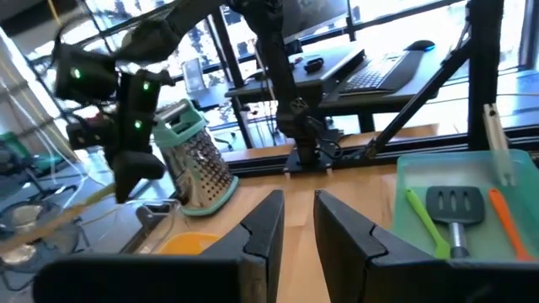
[request] What planar nudge makes the fingers point straight at the green-handled knife at x=442, y=252, in inches? Reply in plain English.
[reply] Getting the TCP in line with the green-handled knife at x=442, y=252 takes 9.2 inches right and 8.2 inches down.
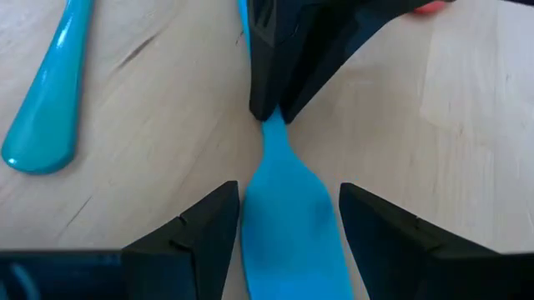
[request] What planar nudge makes the fingers point straight at the teal handle at x=39, y=142, in inches? Reply in plain English.
[reply] Getting the TCP in line with the teal handle at x=39, y=142 takes 3.8 inches left and 0.9 inches up.
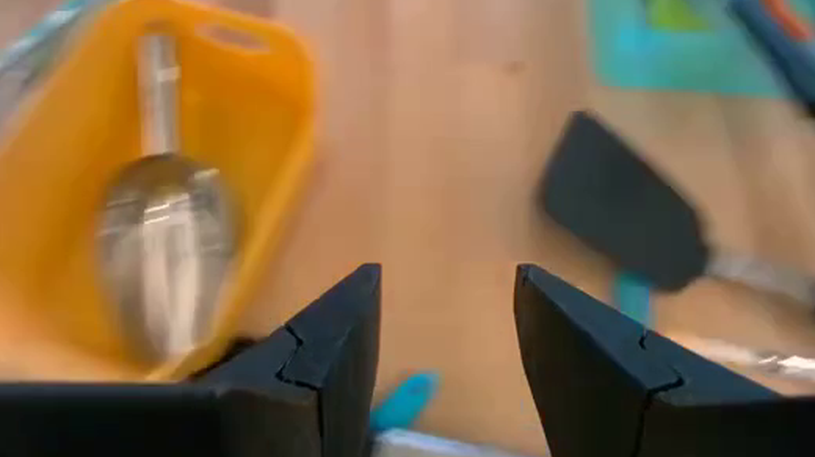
[request] What planar nudge makes the fingers point straight at the orange tray at x=13, y=295, in inches? Reply in plain English.
[reply] Getting the TCP in line with the orange tray at x=13, y=295 takes 9.1 inches left and 3.7 inches down.
